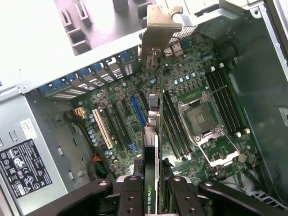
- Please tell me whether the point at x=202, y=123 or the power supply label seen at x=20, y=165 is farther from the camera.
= point at x=202, y=123
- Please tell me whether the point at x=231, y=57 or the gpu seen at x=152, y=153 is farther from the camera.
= point at x=231, y=57
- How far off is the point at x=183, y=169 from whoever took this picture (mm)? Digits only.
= 379
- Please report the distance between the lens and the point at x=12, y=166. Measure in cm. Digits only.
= 22.6
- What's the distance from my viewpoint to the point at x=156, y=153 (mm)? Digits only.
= 131
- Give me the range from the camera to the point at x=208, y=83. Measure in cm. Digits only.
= 37.7
